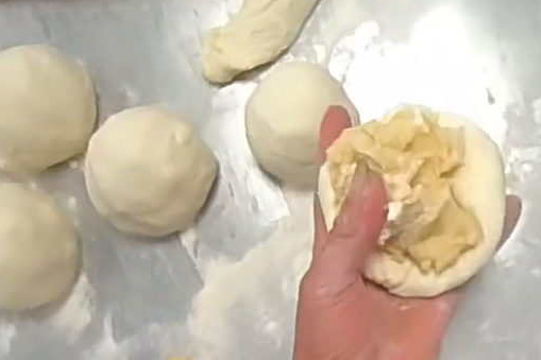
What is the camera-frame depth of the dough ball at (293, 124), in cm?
50.6
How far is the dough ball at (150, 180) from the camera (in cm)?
51.3
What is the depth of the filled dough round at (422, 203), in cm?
37.7
